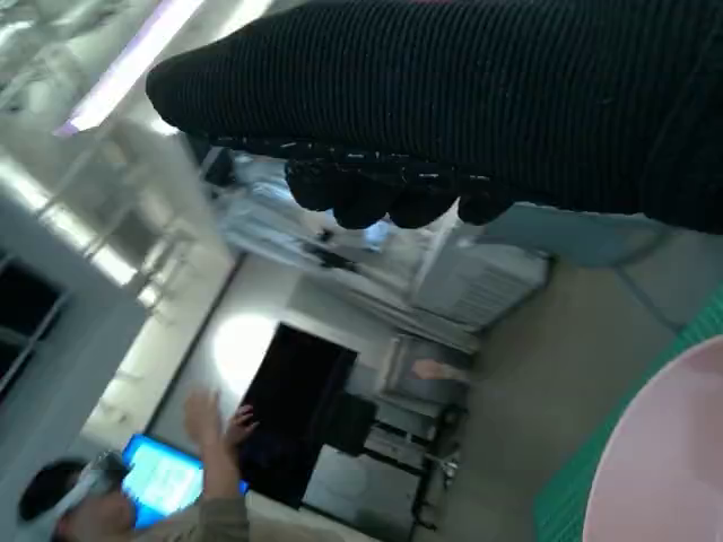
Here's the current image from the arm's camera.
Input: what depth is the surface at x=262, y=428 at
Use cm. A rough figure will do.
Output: 338 centimetres
